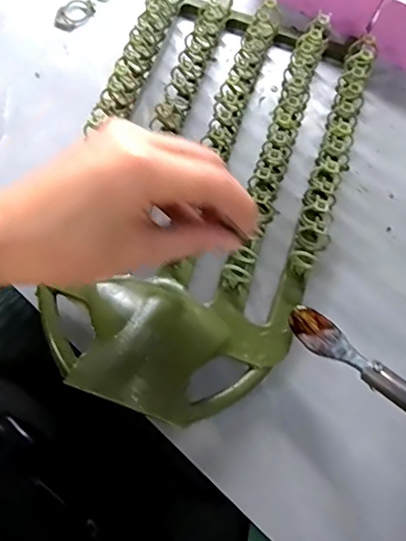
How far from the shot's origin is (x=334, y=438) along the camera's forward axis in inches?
14.36

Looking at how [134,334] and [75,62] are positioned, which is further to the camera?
[75,62]

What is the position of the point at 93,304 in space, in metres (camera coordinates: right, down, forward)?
(-0.071, 0.021, 0.330)

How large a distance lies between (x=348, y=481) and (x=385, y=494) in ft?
0.090

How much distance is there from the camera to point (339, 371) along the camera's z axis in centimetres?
37.0

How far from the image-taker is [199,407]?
0.328 meters

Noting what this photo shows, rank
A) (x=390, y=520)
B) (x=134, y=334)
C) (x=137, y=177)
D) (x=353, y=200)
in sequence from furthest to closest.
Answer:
1. (x=353, y=200)
2. (x=390, y=520)
3. (x=134, y=334)
4. (x=137, y=177)

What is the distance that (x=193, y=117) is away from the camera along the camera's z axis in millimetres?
412

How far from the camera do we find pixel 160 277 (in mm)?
345

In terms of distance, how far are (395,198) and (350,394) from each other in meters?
0.157

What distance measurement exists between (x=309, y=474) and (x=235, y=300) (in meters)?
0.126

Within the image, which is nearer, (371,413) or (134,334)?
(134,334)

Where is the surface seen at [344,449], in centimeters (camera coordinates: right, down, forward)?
(9.6, 12.0, 36.3)

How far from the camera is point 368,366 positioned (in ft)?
1.030

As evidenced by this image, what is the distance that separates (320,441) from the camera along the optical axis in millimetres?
364

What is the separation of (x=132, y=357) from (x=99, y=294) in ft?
0.159

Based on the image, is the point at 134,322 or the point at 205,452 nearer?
the point at 134,322

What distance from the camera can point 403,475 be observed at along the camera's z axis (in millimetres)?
363

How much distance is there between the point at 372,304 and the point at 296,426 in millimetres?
104

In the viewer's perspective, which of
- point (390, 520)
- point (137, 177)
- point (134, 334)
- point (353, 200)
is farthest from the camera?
point (353, 200)

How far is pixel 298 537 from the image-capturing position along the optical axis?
1.152 ft

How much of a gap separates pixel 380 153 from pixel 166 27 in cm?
20.8

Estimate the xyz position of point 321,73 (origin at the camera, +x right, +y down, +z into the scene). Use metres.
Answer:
(0.103, -0.171, 0.419)
